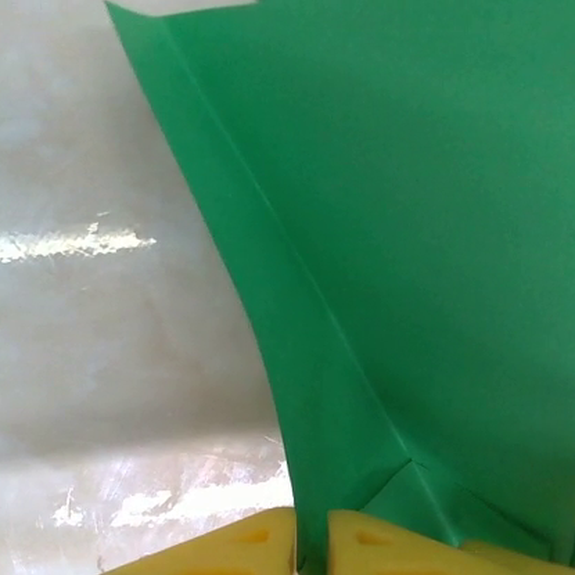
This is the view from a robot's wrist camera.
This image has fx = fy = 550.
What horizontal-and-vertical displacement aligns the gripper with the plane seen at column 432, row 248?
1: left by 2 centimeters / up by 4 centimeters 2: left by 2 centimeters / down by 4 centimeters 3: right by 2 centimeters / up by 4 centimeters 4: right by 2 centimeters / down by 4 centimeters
3: right by 2 centimeters / up by 4 centimeters
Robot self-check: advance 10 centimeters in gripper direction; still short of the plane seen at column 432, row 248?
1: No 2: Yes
1: No
